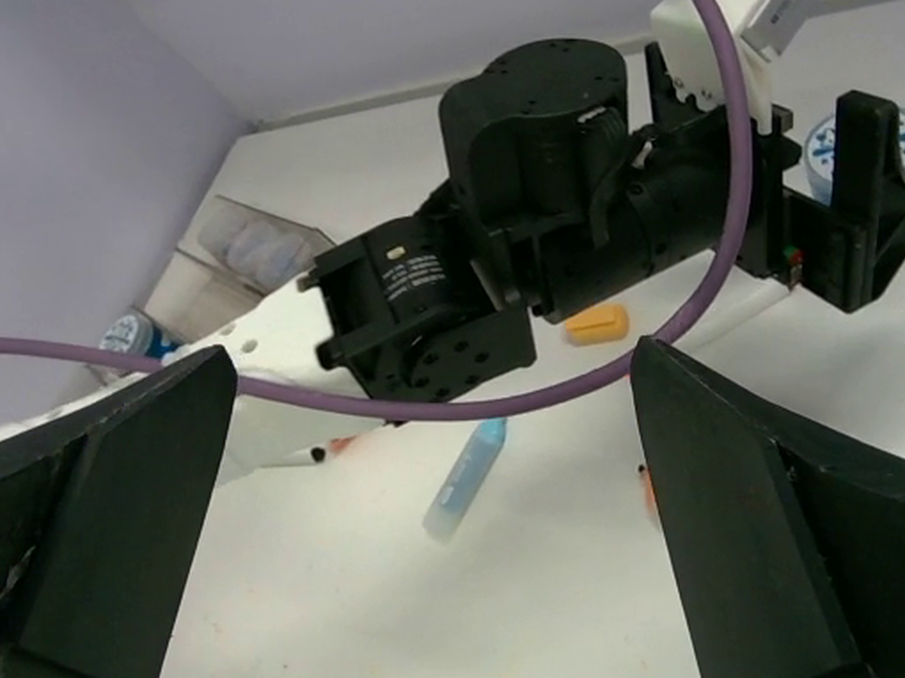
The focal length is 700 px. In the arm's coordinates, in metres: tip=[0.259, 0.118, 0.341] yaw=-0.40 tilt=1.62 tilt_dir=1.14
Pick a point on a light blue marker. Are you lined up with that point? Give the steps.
Light blue marker: pixel (485, 442)
Going straight down, the gripper lands at: (767, 672)
Gap right in the picture ≈ -0.144 m
Gap up in the picture ≈ 0.160 m
Picture right, in the arm's axes = (cos(yaw), sin(yaw)) = (cos(-0.40), sin(-0.40)) = (0.921, -0.389)
Picture up, in the arm's axes = (-sin(yaw), cos(yaw)) = (0.389, 0.921)
Move = gap right × picture right + gap up × picture up = -0.144 × (0.921, -0.389) + 0.160 × (0.389, 0.921) = (-0.070, 0.203) m
New position = tip + move = (0.259, 0.118) + (-0.070, 0.203) = (0.189, 0.321) m
Distance to move = √((-0.070)² + 0.203²) = 0.215 m
Lined up (within 0.02 m)? 0.215 ≥ 0.02, so no
